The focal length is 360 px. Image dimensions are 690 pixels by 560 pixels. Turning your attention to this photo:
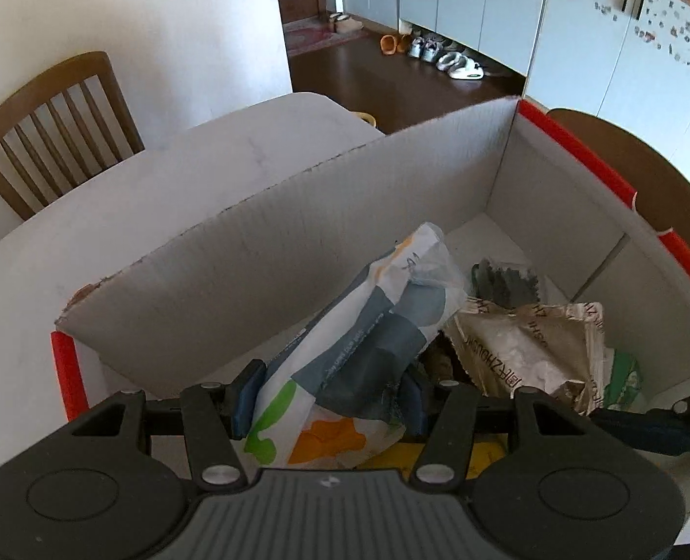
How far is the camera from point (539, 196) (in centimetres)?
21.1

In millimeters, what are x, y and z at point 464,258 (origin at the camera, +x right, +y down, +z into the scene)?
(85, -16, 251)

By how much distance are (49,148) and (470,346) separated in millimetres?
1057

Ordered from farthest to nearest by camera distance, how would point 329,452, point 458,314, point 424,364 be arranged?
point 458,314 > point 424,364 > point 329,452

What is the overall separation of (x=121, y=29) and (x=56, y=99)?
246mm

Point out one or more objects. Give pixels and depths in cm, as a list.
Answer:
- white table (89, 228): 28.8 cm
- white cardboard box (284, 248): 17.4 cm
- plastic bag (362, 345): 12.0 cm

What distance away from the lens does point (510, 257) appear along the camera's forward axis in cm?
25.0

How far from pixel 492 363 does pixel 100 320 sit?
176mm

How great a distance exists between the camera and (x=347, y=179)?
0.542 ft

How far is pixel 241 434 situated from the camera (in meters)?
0.096

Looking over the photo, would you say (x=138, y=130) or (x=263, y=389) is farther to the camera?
(x=138, y=130)

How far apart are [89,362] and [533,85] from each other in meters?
1.990

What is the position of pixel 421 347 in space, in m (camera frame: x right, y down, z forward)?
(0.028, 0.025, 0.132)

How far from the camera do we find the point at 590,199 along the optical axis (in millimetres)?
173

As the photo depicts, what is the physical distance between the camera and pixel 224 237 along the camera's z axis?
0.146m

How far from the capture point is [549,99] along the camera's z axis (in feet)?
4.719

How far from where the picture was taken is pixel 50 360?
0.219m

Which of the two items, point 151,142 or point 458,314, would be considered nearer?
point 458,314
